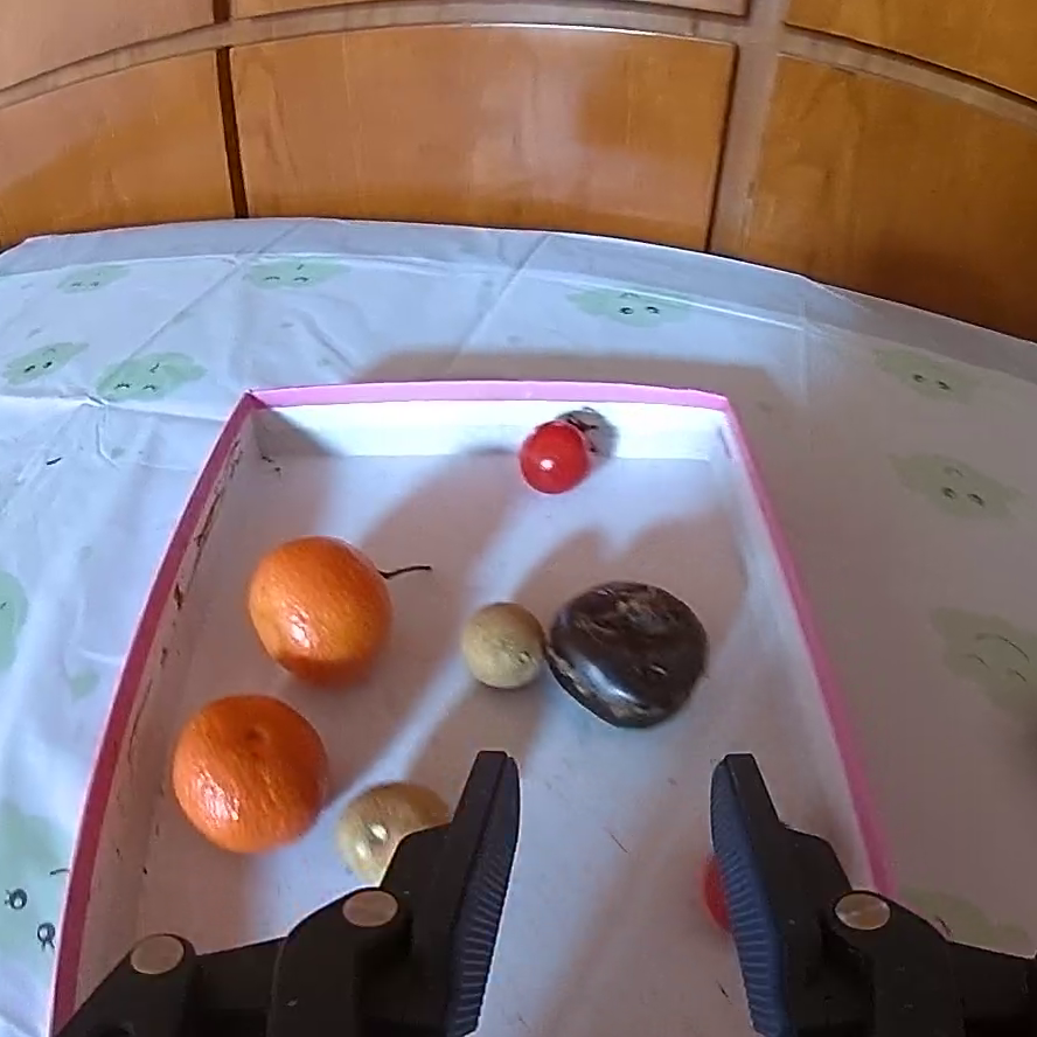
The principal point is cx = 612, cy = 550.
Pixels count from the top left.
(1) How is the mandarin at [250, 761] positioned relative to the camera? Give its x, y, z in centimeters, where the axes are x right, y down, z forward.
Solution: (-8.0, 4.0, 14.1)
